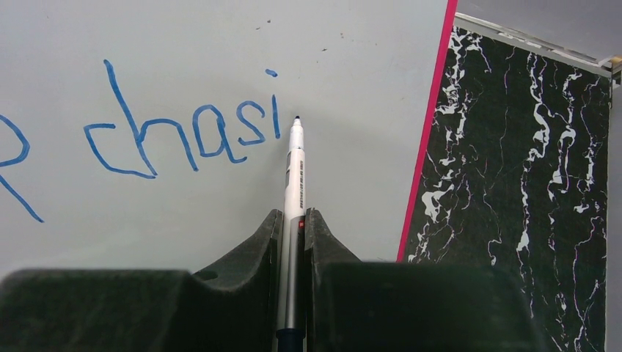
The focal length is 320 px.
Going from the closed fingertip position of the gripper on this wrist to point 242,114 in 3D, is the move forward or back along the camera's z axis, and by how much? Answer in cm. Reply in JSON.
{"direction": "forward", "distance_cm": 4.2}

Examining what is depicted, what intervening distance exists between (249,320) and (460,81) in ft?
1.568

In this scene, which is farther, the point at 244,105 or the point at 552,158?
the point at 552,158

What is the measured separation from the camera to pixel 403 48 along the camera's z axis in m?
0.187

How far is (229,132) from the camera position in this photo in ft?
0.644

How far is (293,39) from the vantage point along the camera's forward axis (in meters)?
0.171

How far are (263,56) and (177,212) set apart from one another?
0.410ft

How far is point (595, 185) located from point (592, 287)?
0.135m

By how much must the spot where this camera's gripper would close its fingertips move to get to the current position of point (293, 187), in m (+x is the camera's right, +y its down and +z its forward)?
(-0.001, -0.014, 0.003)

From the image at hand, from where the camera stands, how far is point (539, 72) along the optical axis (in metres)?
0.468

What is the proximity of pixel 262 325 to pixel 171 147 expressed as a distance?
147mm

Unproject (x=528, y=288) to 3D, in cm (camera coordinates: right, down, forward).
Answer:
(25.8, 13.0, 37.5)

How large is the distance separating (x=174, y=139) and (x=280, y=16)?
0.094 metres

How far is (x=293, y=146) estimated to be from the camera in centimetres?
17.4

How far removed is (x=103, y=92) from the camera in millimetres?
166

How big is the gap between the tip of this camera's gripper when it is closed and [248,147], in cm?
7.5

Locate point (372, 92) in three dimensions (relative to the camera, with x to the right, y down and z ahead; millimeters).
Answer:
(38, -55, 200)

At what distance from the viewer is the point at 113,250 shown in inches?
9.17

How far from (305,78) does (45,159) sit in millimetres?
157

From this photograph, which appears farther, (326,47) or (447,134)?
(447,134)

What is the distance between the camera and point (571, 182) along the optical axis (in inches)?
16.60

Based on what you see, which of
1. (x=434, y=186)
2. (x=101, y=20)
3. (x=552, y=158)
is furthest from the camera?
(x=552, y=158)

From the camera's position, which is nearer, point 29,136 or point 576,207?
point 29,136

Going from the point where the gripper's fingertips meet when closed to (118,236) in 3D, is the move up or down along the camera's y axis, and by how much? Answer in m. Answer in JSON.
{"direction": "down", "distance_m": 0.023}

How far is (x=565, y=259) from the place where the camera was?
0.390 metres

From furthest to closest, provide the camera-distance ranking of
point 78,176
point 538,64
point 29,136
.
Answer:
1. point 538,64
2. point 78,176
3. point 29,136

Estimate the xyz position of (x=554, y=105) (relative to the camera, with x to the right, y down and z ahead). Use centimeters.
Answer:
(35.1, -10.7, 45.4)
